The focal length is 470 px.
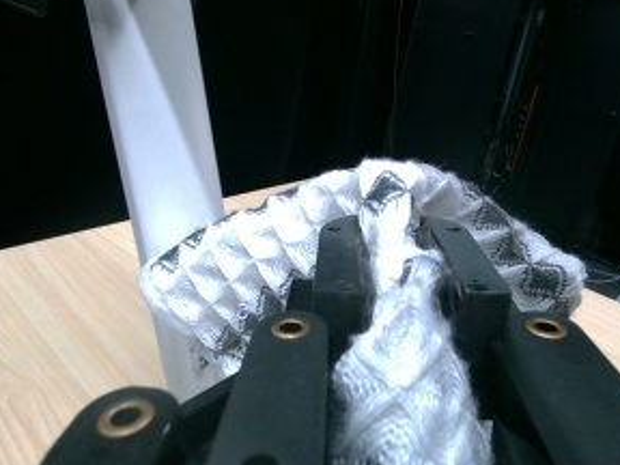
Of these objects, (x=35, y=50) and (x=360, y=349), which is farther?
(x=35, y=50)

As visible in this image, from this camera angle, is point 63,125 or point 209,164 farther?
point 63,125

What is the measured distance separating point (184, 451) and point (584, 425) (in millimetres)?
49

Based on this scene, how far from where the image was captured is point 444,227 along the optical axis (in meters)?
0.098

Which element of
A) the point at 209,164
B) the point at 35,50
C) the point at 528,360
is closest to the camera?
the point at 528,360

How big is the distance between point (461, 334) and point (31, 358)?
0.367 m

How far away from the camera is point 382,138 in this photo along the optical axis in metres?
1.818

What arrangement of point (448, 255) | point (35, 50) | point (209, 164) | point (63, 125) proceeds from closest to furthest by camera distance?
point (448, 255) < point (209, 164) < point (35, 50) < point (63, 125)

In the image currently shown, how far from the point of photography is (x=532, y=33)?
6.074 feet

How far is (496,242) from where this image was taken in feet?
0.365

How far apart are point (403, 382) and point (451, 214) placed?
5.8cm

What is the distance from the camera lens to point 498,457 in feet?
0.221

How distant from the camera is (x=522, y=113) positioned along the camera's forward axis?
195.0 centimetres

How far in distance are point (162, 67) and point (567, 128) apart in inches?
76.42

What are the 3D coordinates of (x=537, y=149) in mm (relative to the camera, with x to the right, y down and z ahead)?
(985, -360, 1943)

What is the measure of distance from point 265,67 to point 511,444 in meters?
1.530

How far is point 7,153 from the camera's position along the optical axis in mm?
1075

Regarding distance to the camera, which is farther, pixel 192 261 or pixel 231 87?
pixel 231 87

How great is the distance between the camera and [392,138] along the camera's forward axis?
5.944 ft

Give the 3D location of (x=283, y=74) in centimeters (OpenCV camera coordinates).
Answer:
(-8.5, -52.3, 154.5)

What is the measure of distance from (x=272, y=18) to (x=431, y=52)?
1.957 feet

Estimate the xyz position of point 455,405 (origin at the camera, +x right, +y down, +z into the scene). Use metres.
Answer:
(0.022, 0.026, 0.068)

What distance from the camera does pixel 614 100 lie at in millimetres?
1515
